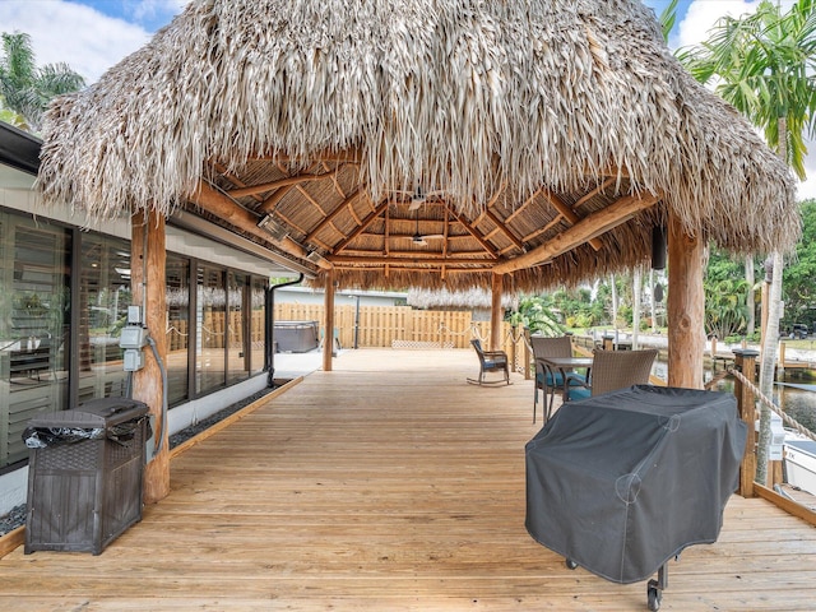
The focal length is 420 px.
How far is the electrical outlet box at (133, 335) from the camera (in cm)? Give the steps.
Endpoints: (119, 336), (146, 336)
Real size ≈ 16.8 cm
Size in the image = 146 - 119 = 27 px
Distance from the camera = focal length * real size / size in the image = 420 * 16.8 / 27 = 261.3 cm
